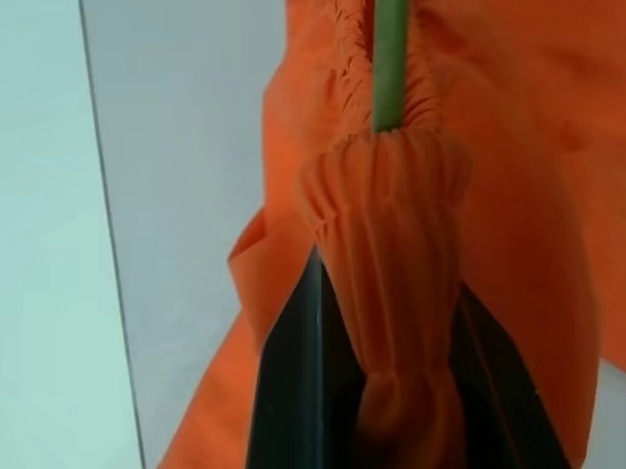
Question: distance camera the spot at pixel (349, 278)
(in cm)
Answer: It's roughly 6.2 cm from the lens.

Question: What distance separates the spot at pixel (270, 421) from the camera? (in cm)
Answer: Estimated at 5.8 cm.

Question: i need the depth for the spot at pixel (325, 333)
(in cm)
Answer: Close to 6.3 cm.

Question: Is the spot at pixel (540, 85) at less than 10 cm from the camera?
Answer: Nope.

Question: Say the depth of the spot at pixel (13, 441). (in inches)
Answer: 11.6 in or so.

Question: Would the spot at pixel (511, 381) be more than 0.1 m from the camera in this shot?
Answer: Nope.

